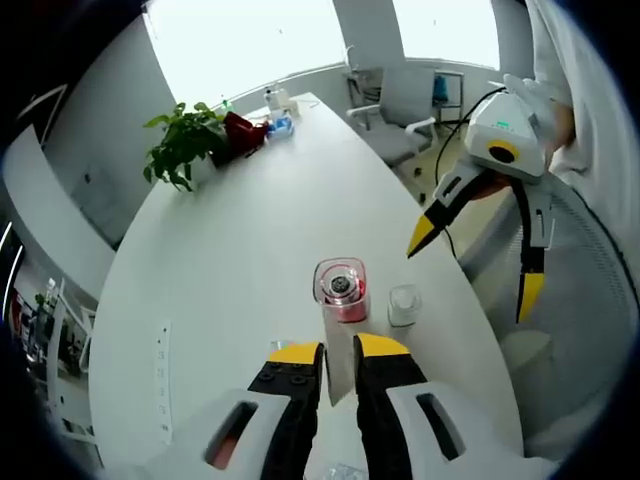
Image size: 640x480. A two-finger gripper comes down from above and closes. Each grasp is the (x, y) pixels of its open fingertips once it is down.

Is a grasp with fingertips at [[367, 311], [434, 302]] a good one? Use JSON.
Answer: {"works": true}

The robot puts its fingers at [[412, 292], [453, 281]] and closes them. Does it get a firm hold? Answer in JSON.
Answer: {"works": false, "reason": "finger_hits_object"}

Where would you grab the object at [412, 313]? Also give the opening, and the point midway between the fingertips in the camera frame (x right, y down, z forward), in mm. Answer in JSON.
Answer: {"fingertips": [[378, 314], [425, 306]], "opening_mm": 49, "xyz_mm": [79, 71, 194]}

